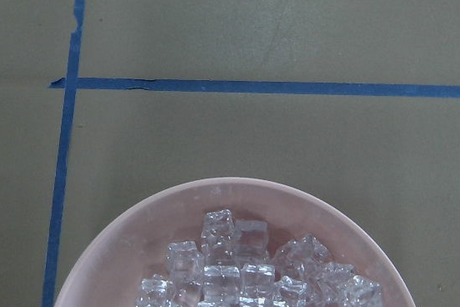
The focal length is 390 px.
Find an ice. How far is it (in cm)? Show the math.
Position in the image: (257, 276)
Endpoints: (256, 306), (258, 264)
Size in the image = √((258 − 256)² + (306 − 264)²) = 42 px
True size ≈ 2.7 cm
Depth = focal length × true size ÷ size in the image = 390 × 2.7 ÷ 42 = 25.1 cm
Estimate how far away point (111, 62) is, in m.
0.333
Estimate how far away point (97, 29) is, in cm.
33.8
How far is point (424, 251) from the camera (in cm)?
30.0
